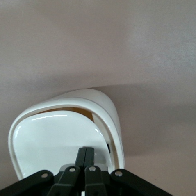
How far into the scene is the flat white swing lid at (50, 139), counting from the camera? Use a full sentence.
From where the picture was taken, the flat white swing lid at (50, 139) is about 17.4cm away.
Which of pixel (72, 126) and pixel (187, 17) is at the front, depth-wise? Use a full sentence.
Of pixel (72, 126) and pixel (187, 17), nearest the camera position is pixel (72, 126).
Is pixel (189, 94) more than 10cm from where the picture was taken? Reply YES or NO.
YES
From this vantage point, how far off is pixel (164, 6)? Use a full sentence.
Measured from the camera, pixel (164, 6) is 26.0cm away.
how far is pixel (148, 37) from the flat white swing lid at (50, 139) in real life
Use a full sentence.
From the flat white swing lid at (50, 139) to pixel (148, 37) it is 22.8cm.
